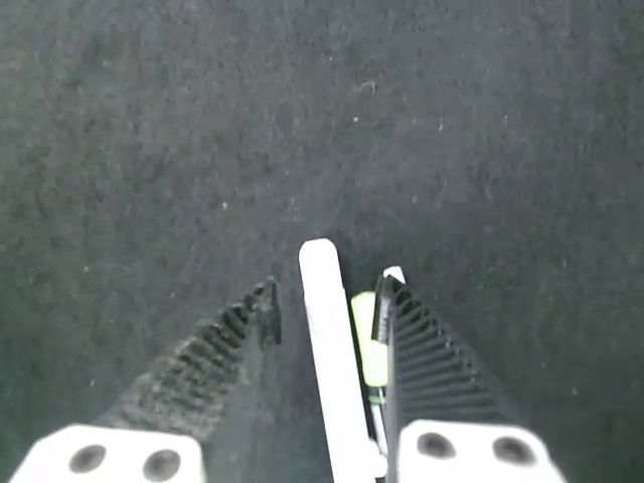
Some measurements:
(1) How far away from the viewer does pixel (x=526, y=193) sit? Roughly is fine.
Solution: 14 cm
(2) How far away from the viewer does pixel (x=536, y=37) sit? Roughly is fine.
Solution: 15 cm
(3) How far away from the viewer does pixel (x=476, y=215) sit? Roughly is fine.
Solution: 14 cm
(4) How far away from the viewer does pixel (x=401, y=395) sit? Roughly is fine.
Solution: 9 cm
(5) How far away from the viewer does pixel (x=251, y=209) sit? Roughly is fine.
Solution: 14 cm
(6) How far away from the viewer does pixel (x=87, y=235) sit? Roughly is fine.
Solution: 14 cm
